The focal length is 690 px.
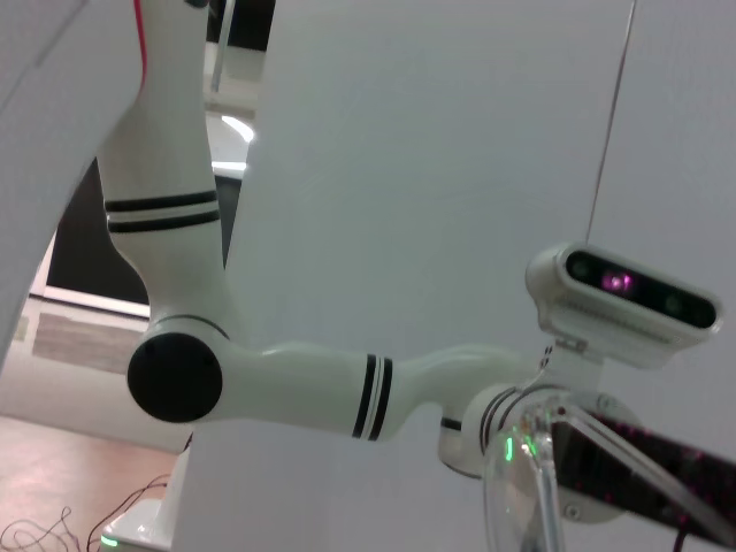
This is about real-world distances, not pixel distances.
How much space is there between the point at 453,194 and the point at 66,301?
8.085ft

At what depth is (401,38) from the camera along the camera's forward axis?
27.79 inches

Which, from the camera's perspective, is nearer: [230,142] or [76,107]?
[76,107]

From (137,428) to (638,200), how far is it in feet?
6.789

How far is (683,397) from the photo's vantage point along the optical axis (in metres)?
0.679

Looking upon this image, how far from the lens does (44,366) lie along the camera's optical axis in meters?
2.438

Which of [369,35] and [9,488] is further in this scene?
[9,488]

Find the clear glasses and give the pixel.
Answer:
(518,484)

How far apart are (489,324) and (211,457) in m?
0.314

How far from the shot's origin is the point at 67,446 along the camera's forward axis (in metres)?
2.387

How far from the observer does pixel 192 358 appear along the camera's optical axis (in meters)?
0.426

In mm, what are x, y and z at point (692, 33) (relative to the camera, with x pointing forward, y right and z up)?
(681, 307, 236)

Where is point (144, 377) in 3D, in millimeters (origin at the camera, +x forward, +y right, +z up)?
(422, -139, -60)

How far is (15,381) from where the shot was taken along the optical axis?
2446mm

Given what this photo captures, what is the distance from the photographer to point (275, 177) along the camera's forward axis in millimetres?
712

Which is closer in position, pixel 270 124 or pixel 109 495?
pixel 270 124

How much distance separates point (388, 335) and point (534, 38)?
32.8cm

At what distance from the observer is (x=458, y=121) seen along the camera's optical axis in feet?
2.295
